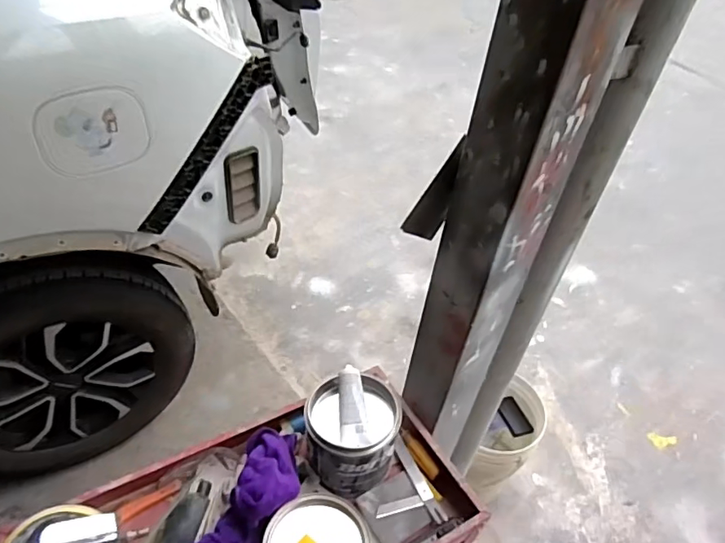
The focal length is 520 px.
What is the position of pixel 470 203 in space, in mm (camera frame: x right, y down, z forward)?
(139, -84, 676)

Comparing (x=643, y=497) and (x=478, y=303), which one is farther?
(x=643, y=497)

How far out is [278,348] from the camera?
79.34 inches

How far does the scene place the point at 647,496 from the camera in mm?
1622

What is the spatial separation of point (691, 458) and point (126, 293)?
6.114ft

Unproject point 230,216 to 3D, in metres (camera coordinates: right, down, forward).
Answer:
(-0.349, -0.137, 1.422)

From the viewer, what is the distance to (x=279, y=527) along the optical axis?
28.76 inches

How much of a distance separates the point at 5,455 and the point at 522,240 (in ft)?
4.836

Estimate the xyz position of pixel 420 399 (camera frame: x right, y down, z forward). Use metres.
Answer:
(0.105, 0.233, 0.918)

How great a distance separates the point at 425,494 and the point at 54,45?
1.450m

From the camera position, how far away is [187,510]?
0.754 meters

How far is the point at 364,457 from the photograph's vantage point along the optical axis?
2.684 ft

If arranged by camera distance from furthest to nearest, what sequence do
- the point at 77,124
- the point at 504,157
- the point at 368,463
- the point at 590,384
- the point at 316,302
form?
the point at 316,302
the point at 590,384
the point at 77,124
the point at 368,463
the point at 504,157

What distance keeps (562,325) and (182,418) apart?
152.7cm

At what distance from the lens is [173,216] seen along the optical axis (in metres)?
1.214

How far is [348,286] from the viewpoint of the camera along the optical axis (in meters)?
2.265

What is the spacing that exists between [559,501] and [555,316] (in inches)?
33.07

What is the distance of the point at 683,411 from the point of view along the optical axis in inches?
73.11

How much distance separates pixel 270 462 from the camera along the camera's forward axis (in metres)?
0.777

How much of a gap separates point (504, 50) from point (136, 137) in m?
0.808

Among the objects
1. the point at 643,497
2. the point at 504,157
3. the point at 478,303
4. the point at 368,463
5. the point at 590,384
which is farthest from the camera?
the point at 590,384

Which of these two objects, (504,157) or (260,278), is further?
(260,278)
